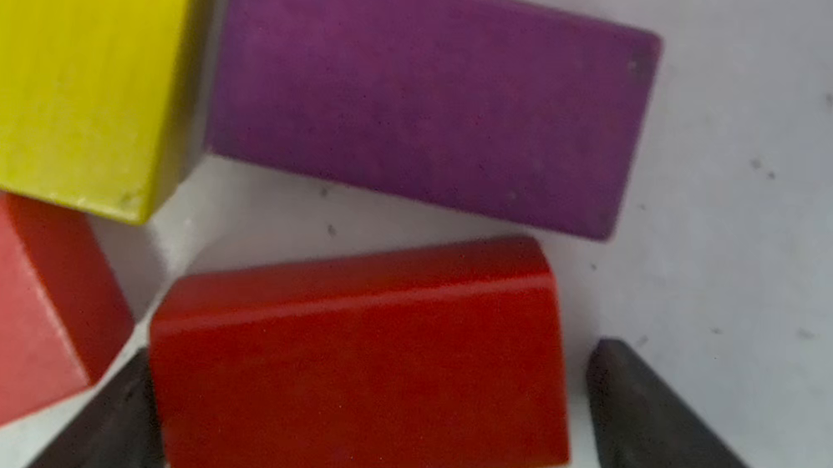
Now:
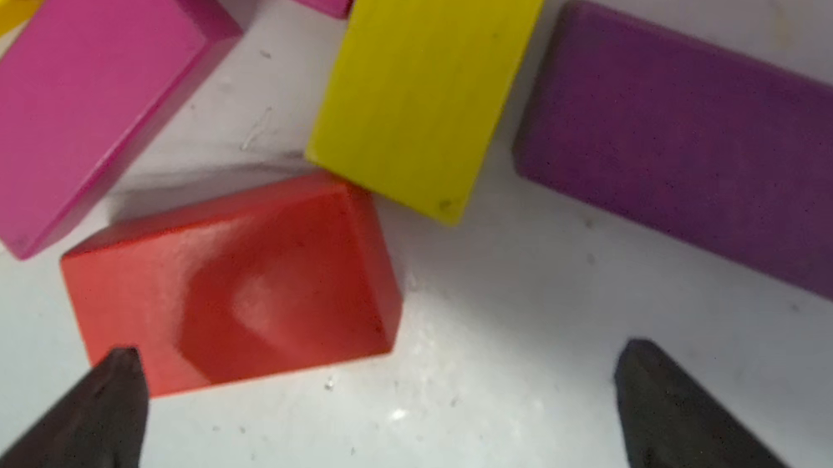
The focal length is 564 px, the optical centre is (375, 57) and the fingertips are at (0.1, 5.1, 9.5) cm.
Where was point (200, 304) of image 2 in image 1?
out of view
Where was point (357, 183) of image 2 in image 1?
[24, 194]
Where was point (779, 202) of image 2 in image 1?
[475, 135]
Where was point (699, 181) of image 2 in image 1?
[396, 126]
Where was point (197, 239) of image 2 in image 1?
out of view
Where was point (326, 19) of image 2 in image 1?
out of view
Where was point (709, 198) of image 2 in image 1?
[410, 144]
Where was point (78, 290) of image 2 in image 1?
out of view
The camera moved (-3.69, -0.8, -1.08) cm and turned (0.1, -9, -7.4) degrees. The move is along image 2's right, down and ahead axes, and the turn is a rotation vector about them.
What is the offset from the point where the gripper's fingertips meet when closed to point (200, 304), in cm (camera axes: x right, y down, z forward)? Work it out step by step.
In image 1: out of view, so can't triangulate
Depth: about 10.8 cm
Right of the camera: about -3.4 cm
Down from the camera: about 4.4 cm
Offset = (right, down, depth) - fingertips = (-3.4, 4.4, 10.8) - (0.1, 5.1, 9.5) = (-3.5, -0.7, 1.3) cm
Is that point where the fingertips would close? maybe
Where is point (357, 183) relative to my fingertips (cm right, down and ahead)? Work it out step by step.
In image 1: (24, 194)
Lens distortion: small
Corrected for the turn = (24, 194) rotated by (-0.1, 9, 7.4) degrees = (123, 147)
Parallax in x = 123 - 357 = -234 px
Pixels from centre = 123 - 375 = -252 px
Depth = (focal length * move right - pixels from centre * move ahead) / parallax = (564 * (-3.69) - (-252) * (-1.08)) / (-234) = (-2081.16 - 272.16) / (-234) = -2353.32 / (-234) = 10.1 cm
Right of the camera = (x - centre x) * depth / focal length = (357 - 375) * 10.1 / 564 = -0.3 cm
Down from the camera = (y - centre y) * depth / focal length = (183 - 57) * 10.1 / 564 = 2.3 cm
Offset = (right, down, depth) - fingertips = (-0.3, 2.3, 10.1) - (0.1, 5.1, 9.5) = (-0.4, -2.8, 0.6) cm
Is that point where the fingertips would close? no
